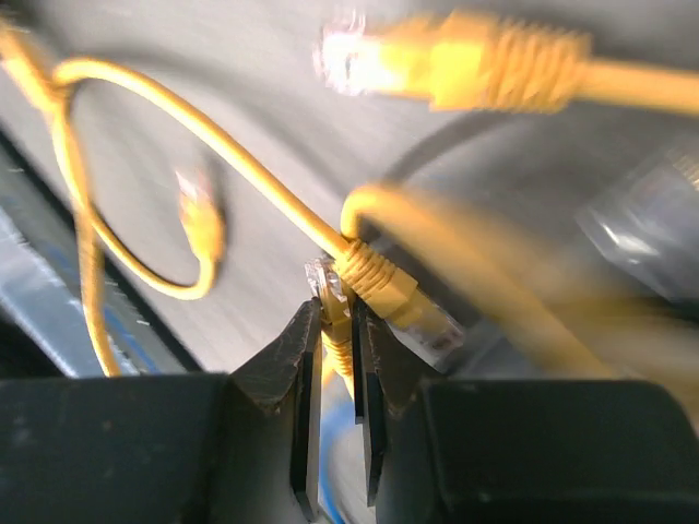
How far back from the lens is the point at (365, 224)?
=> 13 cm
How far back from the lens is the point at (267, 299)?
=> 20 cm
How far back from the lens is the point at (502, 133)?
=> 9 cm
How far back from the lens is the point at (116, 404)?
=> 3 cm
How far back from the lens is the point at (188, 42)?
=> 13 cm
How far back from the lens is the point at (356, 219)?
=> 12 cm
